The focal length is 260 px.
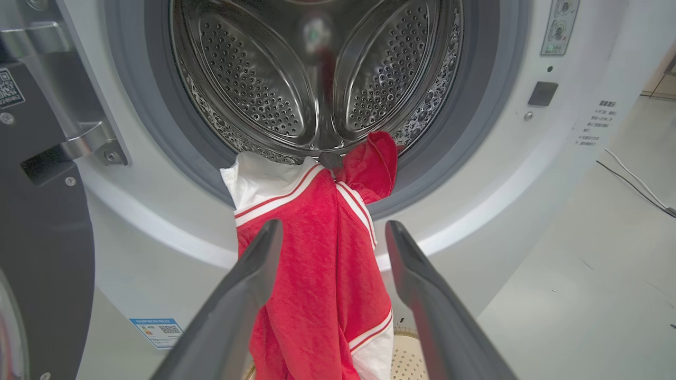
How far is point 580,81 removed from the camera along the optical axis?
21.6 cm

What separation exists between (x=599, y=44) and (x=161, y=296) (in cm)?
52.2

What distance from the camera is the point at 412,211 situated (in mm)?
318

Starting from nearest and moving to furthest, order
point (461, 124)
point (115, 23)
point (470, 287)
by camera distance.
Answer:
point (115, 23) → point (461, 124) → point (470, 287)

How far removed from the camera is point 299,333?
31.1 centimetres

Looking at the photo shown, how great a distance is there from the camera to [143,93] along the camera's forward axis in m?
0.211

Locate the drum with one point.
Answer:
(263, 89)

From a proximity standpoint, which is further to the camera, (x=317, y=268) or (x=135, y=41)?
(x=317, y=268)

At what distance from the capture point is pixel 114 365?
0.373m

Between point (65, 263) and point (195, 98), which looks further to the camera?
point (195, 98)

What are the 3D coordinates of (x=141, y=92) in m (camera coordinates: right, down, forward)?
(-0.165, -0.092, 0.210)

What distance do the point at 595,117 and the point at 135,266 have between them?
0.508 meters

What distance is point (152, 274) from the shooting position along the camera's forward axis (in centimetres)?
30.1

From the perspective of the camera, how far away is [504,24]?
193mm

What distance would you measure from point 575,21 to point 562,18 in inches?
0.52

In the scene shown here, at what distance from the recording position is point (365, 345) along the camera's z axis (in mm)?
331

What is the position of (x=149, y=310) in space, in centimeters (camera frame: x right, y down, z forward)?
(-25.8, 14.8, 34.3)

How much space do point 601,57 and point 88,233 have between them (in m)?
0.443
